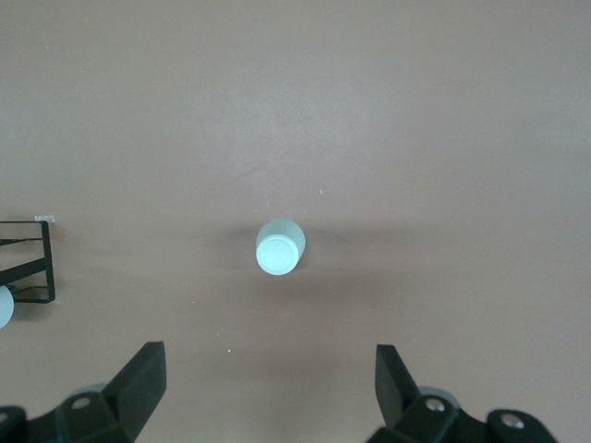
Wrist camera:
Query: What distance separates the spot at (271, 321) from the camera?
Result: 22.8 inches
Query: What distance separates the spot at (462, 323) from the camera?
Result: 22.7 inches
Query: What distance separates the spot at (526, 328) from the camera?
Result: 22.7 inches
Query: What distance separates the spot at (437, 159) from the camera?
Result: 21.1 inches
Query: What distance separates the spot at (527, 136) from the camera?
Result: 20.9 inches
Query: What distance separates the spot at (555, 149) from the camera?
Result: 21.0 inches
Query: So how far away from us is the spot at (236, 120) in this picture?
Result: 20.9 inches
